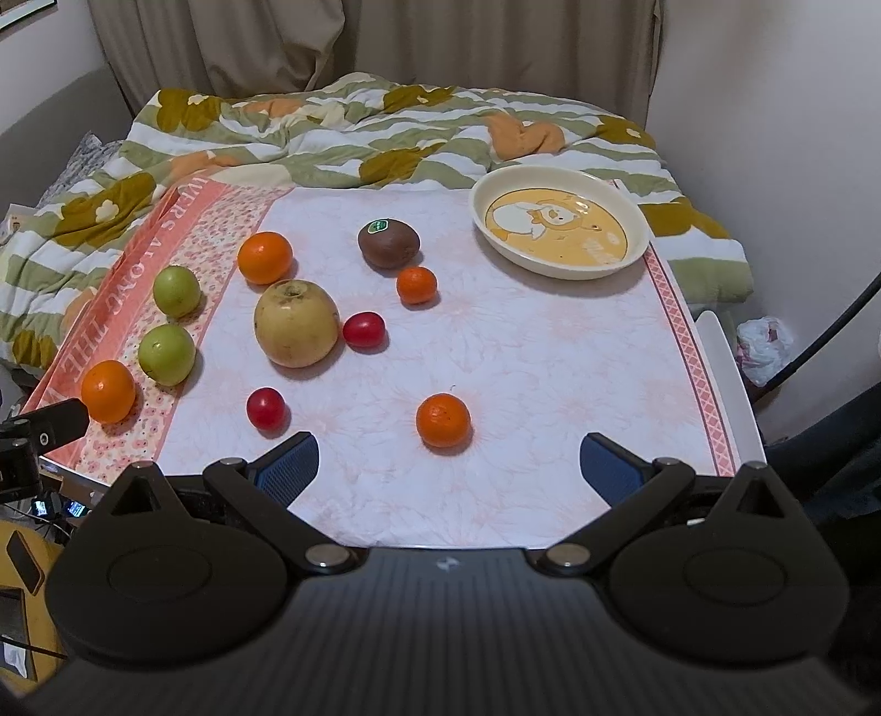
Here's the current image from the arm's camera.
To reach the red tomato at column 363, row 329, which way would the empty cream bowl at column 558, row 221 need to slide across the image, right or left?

left

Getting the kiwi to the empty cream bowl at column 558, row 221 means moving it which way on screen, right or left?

right

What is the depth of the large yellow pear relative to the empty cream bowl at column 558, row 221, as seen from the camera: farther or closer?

closer

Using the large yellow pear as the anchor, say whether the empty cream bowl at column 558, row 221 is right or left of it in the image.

right

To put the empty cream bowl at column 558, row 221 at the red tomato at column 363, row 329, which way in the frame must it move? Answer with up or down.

down

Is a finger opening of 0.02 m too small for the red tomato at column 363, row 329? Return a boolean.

True

